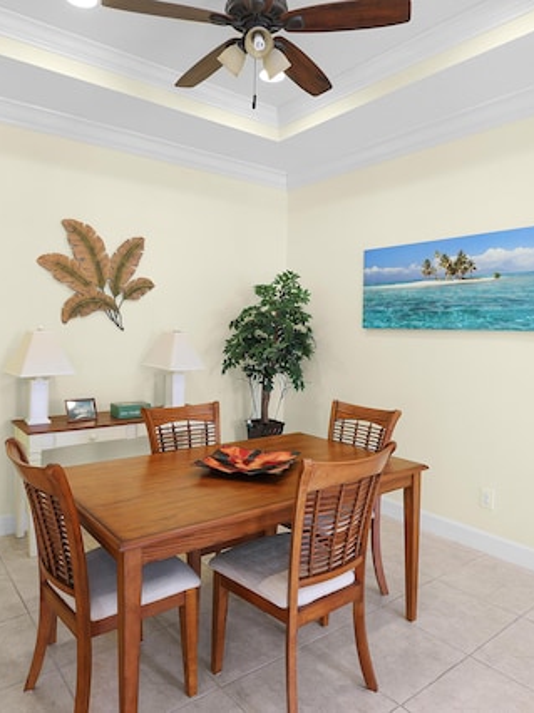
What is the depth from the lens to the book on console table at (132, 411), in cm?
337.1
